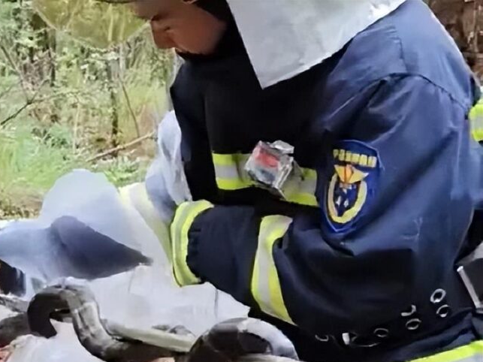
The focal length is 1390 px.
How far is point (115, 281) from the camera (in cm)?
187.2
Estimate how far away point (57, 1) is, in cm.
174.8
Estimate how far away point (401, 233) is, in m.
1.425
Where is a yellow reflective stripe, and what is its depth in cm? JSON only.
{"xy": [268, 268], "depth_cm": 151.7}
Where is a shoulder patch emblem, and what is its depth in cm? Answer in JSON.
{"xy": [351, 183], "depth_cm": 145.1}
